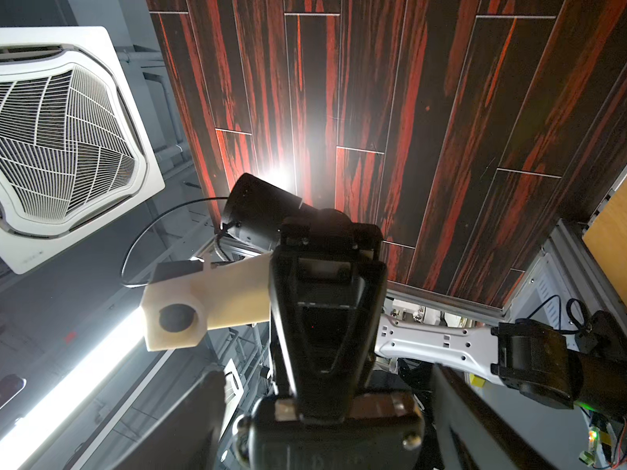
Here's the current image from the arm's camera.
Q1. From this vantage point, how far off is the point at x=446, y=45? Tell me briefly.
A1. It's roughly 43.6 centimetres from the lens.

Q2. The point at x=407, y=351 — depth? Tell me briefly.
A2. I'd estimate 38.9 centimetres.

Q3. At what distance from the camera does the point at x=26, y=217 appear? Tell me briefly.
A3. I'd say 145.9 centimetres.

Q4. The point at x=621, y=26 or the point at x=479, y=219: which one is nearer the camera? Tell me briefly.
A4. the point at x=621, y=26

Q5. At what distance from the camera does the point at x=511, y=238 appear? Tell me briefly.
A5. 57.4 centimetres from the camera.

